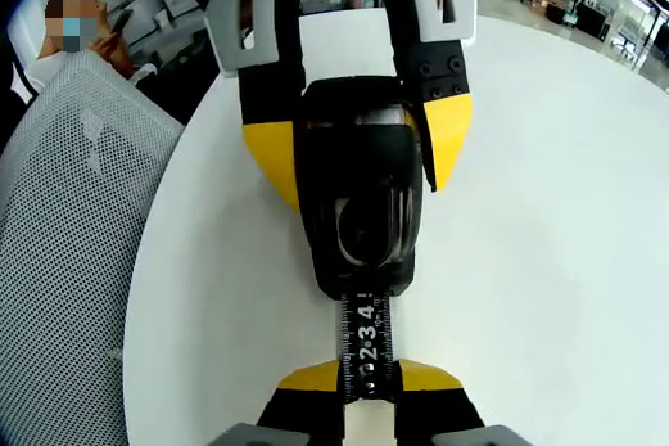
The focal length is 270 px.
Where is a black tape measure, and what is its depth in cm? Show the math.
Position in the image: (366, 355)
Edges: (340, 348), (392, 348)
Apparent size = 392 - 340 = 52 px
True size ≈ 2.2 cm
Distance = focal length × true size / apparent size = 270 × 2.2 / 52 = 11.4 cm
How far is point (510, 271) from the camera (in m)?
0.143
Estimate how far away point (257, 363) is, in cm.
12.6
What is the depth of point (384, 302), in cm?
11.6
